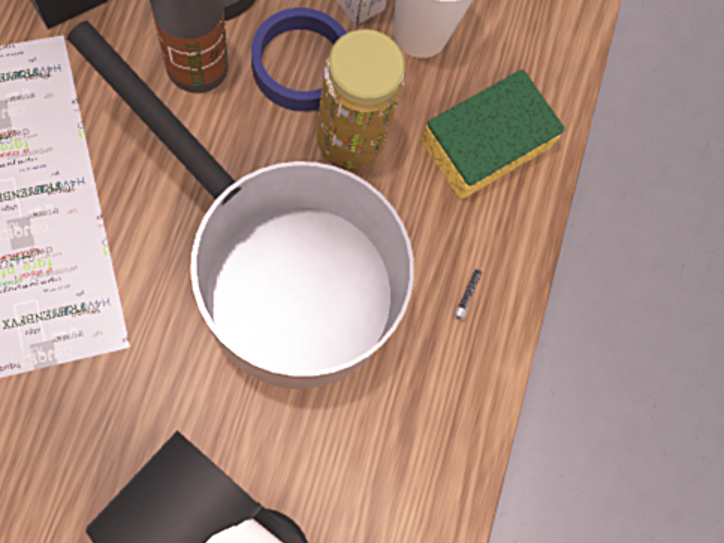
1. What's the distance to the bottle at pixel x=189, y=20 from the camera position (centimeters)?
Its depth is about 67.0 centimeters.
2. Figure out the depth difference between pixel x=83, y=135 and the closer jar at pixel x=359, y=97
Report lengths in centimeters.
Just about 11.2 centimeters.
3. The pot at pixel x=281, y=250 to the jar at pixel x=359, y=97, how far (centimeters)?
Just about 16.6 centimeters.
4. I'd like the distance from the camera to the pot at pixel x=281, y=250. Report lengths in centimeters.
Estimated at 74.5 centimeters.
